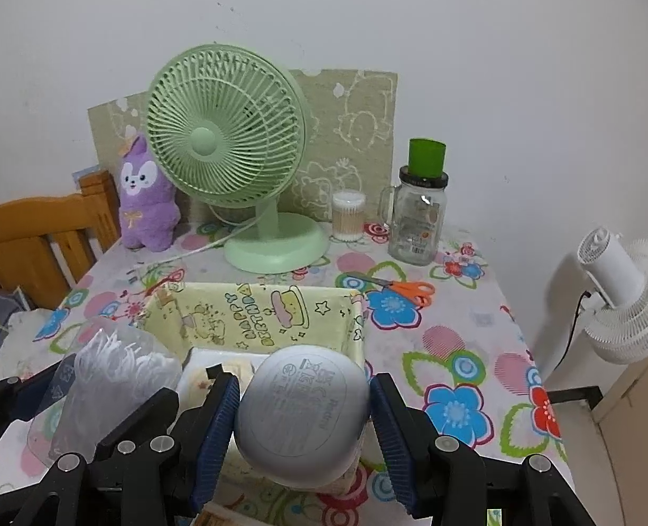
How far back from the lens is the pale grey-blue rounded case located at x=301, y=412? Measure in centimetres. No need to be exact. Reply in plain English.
Seen from the camera, the pale grey-blue rounded case located at x=301, y=412 lies at a depth of 10 cm.

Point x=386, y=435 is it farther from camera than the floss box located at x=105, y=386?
no

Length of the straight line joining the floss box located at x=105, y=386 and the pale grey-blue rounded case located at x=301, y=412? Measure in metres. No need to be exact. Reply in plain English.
Going straight from the floss box located at x=105, y=386 to the pale grey-blue rounded case located at x=301, y=412 covers 0.10 m.

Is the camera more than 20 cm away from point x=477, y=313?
yes

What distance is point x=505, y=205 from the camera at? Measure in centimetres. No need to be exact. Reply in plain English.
The z-distance from the camera to point x=505, y=205 is 58 cm.

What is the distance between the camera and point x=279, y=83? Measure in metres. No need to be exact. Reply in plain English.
From the viewpoint of this photo, point x=279, y=83 is 0.30 m away.

